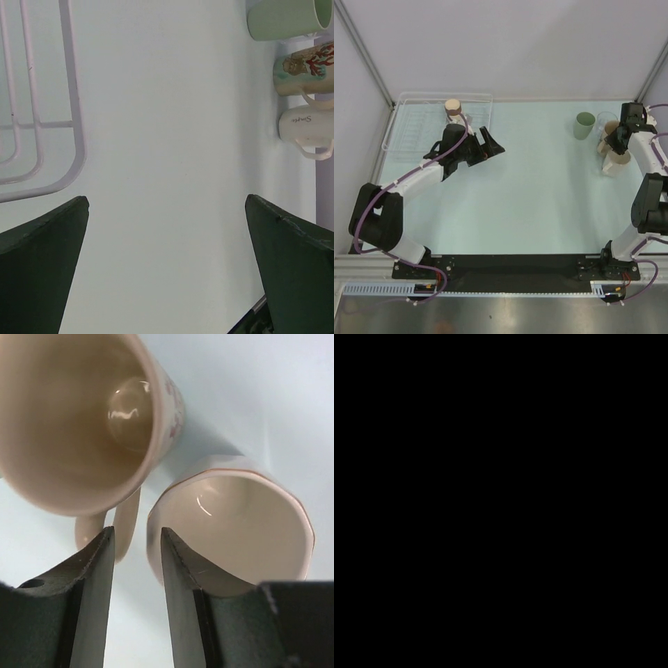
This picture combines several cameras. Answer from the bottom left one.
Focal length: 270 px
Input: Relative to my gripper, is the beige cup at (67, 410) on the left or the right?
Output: left
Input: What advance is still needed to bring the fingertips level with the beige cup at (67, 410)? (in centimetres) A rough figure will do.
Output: 8
